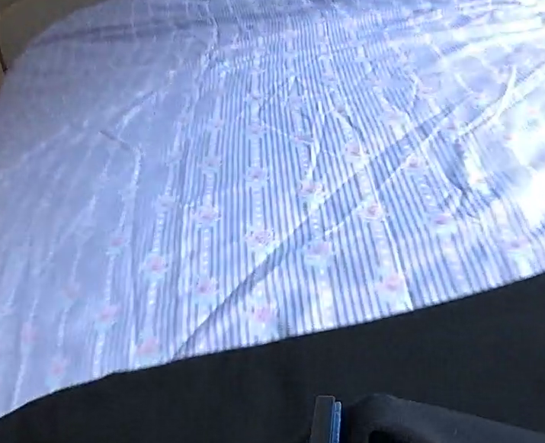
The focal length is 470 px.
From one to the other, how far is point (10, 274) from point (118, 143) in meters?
0.24

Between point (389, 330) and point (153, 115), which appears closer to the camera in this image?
point (389, 330)

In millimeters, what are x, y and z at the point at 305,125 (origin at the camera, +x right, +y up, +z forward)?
(36, 111, 534)

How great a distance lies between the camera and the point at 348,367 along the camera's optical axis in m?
0.30

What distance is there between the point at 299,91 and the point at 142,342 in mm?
380

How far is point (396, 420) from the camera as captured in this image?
0.09m

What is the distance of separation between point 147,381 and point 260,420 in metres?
0.10

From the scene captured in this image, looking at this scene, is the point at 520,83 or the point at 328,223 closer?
the point at 328,223

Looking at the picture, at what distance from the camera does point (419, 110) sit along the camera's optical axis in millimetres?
500

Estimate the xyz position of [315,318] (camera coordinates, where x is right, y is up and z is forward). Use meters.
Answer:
(0.031, -0.072, 0.342)

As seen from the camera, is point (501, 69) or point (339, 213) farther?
point (501, 69)

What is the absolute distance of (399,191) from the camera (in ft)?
1.35

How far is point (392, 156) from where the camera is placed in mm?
452

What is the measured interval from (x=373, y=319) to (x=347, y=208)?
4.84 inches

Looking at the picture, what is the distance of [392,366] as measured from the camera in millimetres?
293

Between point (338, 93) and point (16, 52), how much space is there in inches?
59.55

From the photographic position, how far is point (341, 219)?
1.342 ft

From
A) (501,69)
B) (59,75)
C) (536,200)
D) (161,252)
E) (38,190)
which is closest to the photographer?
(536,200)

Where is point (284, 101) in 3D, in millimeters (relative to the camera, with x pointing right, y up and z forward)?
(13, 155, 588)

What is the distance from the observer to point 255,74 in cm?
67.8

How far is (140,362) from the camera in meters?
0.36

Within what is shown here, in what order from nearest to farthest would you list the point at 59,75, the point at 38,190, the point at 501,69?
1. the point at 501,69
2. the point at 38,190
3. the point at 59,75

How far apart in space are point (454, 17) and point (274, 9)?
1.272 ft
